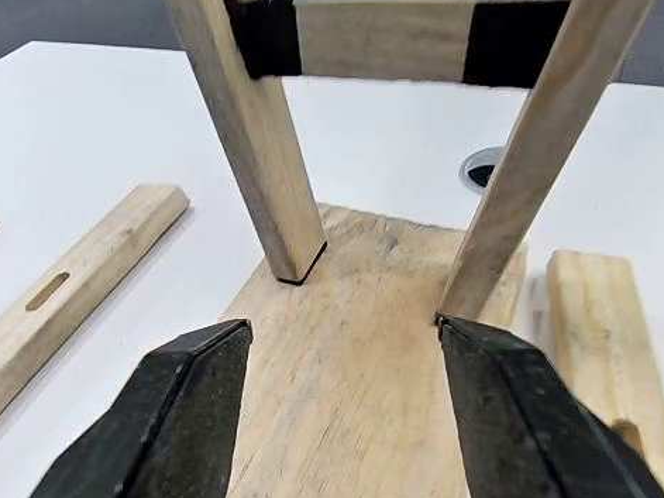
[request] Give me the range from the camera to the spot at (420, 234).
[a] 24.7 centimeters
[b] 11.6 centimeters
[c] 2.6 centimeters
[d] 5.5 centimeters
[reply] a
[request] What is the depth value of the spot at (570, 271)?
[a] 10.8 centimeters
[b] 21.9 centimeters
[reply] b
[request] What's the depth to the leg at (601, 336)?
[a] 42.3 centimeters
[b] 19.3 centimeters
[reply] b
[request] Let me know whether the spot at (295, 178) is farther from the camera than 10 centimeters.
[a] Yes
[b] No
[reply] a
